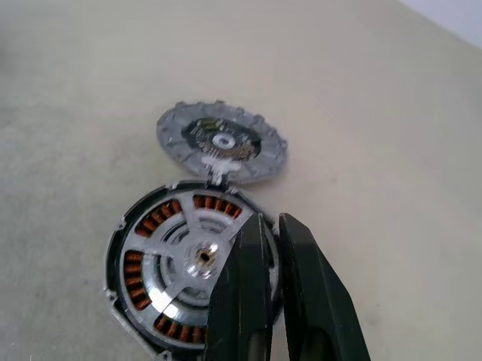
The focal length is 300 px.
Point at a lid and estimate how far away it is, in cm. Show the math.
Position in the image: (218, 139)
Edges: (161, 118), (282, 166)
Size in pixels = √((282 - 161)² + (166 - 118)²) = 130 px
Actual size ≈ 7.8 cm
Depth = focal length · actual size / size in pixels = 300 · 7.8 / 130 = 18.0 cm
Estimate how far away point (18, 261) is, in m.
0.134
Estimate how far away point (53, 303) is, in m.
0.129
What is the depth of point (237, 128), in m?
0.189
